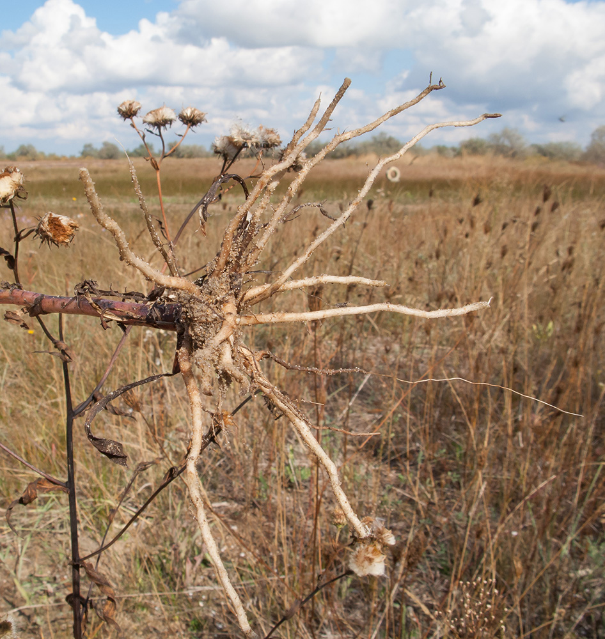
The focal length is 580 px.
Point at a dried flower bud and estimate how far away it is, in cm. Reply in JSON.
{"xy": [56, 229], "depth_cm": 29.2}
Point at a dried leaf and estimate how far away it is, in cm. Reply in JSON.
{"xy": [109, 443], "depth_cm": 30.3}
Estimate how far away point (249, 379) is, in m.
0.335
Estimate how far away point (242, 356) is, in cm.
33.6
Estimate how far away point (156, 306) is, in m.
0.317
